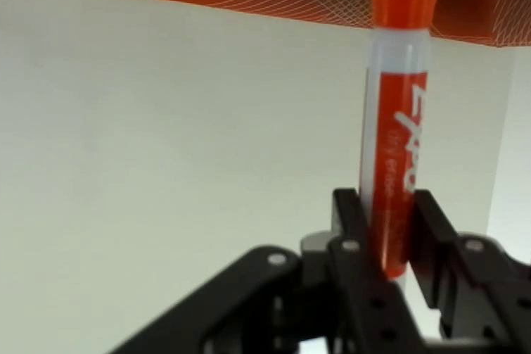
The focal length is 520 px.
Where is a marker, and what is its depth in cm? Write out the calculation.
Position in the image: (399, 24)
Edge pixels: (365, 90), (424, 97)
Span in pixels = √((424 - 365)² + (97 - 90)²) = 59 px
True span ≈ 1.6 cm
Distance from the camera = focal length · true span / span in pixels = 520 · 1.6 / 59 = 14.1 cm
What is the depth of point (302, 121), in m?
1.250
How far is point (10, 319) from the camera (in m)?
1.128
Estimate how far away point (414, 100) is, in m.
0.139
